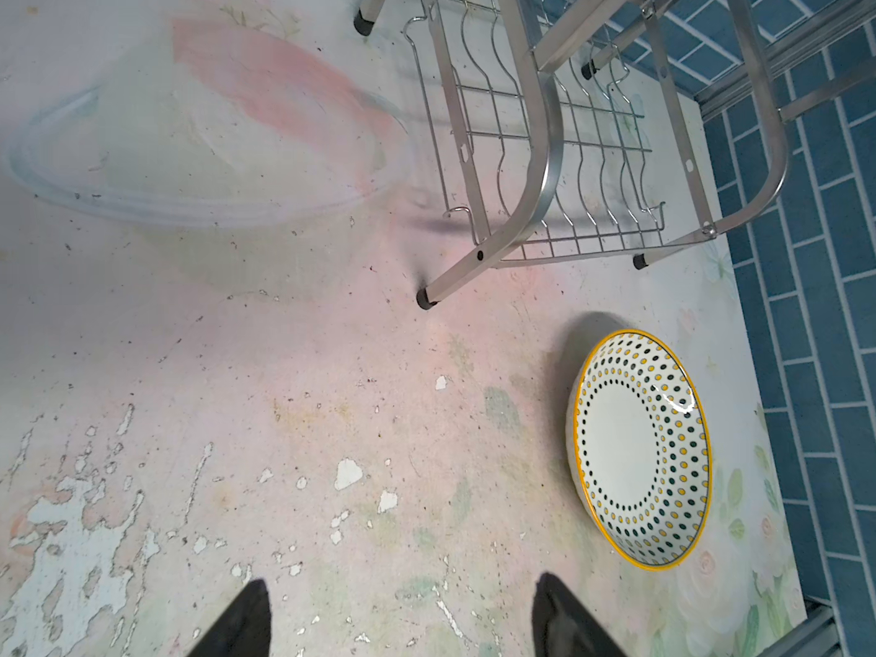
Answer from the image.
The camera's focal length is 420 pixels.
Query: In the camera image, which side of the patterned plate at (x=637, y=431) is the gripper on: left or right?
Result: Left
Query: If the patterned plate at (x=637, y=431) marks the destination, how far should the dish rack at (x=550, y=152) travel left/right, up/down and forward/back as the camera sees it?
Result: 0.162m to the right / 0.172m down / 0.212m forward
